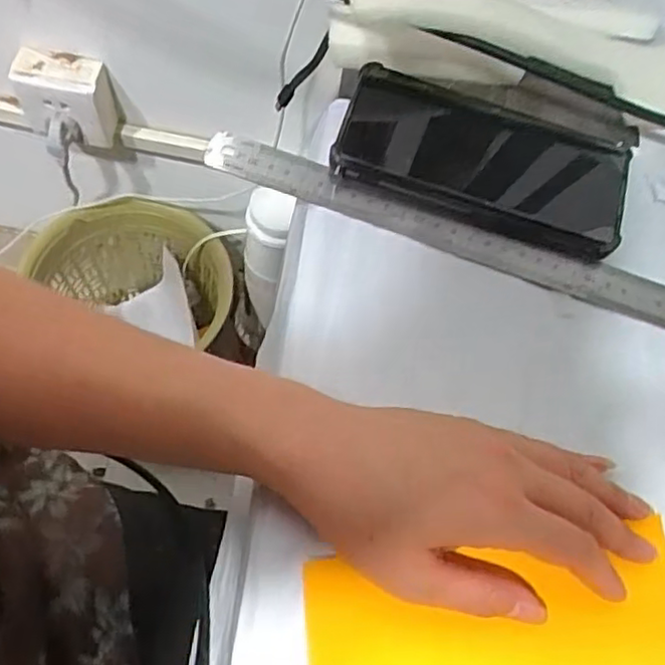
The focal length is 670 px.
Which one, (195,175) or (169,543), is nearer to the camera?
(169,543)

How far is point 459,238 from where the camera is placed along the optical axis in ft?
1.219

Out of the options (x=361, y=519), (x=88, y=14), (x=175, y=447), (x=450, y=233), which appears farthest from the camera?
(x=88, y=14)

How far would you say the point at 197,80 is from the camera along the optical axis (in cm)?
69.9

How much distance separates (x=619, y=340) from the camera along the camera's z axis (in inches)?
13.98

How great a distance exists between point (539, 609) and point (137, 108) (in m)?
0.674

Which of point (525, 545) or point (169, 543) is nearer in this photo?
point (525, 545)

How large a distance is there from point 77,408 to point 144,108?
0.547 meters

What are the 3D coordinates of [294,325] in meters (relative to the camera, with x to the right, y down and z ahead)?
(-0.020, -0.003, 0.348)

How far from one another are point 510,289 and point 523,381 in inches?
2.11

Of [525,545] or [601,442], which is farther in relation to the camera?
[601,442]

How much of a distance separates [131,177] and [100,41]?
198 millimetres

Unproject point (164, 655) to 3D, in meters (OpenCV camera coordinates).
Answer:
(-0.090, 0.173, 0.361)

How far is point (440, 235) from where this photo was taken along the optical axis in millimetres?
372

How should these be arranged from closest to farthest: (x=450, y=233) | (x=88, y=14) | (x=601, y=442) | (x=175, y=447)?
(x=175, y=447)
(x=601, y=442)
(x=450, y=233)
(x=88, y=14)

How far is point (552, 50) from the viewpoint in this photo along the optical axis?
415 millimetres

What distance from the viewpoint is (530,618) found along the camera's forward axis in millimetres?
289

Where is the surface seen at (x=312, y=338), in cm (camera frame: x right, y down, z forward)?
(-1.0, 0.3, 34.5)

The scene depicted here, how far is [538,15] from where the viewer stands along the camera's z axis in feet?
1.371

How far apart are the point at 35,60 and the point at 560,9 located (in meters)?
0.525

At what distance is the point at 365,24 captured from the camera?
0.385m

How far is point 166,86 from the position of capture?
0.717 metres

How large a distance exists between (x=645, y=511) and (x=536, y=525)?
82mm
